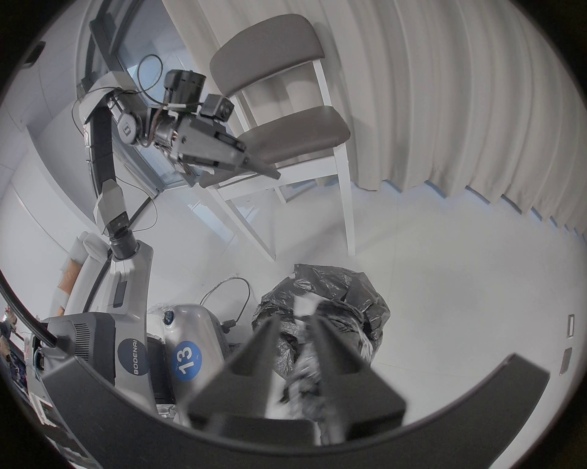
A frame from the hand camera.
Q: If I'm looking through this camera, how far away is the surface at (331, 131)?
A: 25 cm
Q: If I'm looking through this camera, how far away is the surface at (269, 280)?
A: 63 cm
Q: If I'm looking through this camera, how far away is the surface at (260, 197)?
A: 103 cm
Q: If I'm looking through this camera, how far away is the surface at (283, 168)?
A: 32 cm
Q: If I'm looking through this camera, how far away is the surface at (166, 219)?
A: 149 cm
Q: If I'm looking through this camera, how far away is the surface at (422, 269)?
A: 44 cm
